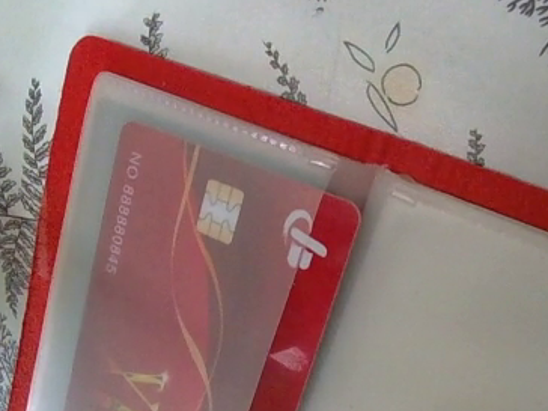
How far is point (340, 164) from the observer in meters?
0.11

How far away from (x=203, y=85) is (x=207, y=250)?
0.114ft

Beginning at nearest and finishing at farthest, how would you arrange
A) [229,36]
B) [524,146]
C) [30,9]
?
1. [524,146]
2. [229,36]
3. [30,9]

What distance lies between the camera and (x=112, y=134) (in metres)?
0.13

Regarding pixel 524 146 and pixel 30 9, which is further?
pixel 30 9

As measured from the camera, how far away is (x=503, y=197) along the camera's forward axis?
0.10 meters

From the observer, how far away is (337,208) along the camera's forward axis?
0.11 meters

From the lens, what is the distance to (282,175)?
11.7cm

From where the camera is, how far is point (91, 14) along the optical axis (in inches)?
5.34

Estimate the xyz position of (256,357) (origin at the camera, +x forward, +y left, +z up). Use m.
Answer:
(0.122, 0.004, -0.032)

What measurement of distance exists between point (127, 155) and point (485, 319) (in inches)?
3.25

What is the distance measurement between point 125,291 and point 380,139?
0.222 ft

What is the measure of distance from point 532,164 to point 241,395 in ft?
0.24

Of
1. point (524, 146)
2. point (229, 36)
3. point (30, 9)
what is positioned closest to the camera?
point (524, 146)

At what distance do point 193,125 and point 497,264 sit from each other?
0.217 ft

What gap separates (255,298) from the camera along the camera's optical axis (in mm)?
121

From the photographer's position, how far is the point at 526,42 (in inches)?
3.88

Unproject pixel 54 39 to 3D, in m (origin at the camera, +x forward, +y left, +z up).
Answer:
(0.141, 0.052, 0.039)

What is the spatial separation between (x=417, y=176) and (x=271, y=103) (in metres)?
0.03

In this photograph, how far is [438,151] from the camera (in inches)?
4.16

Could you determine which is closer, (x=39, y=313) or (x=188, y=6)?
(x=188, y=6)

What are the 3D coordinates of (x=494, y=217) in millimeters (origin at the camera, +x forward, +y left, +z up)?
(103, -38, -2)

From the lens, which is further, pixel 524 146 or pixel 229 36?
pixel 229 36
